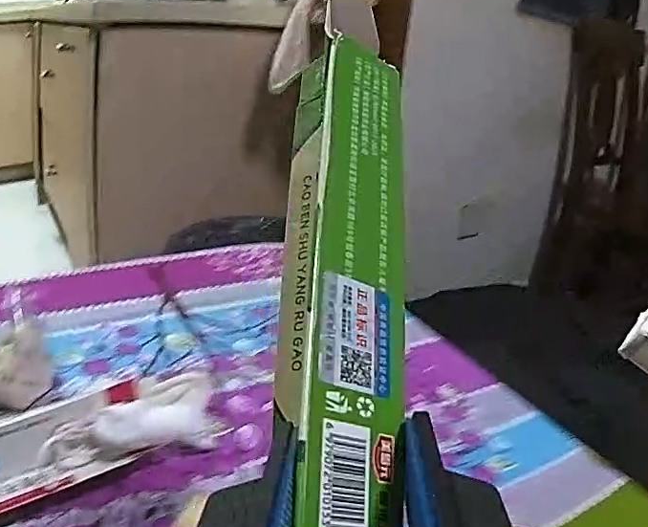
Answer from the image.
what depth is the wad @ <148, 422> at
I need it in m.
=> 0.32
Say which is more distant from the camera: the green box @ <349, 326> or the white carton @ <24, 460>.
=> white carton
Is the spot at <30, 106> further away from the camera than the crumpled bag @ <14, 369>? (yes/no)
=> yes
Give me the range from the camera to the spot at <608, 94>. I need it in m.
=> 1.59
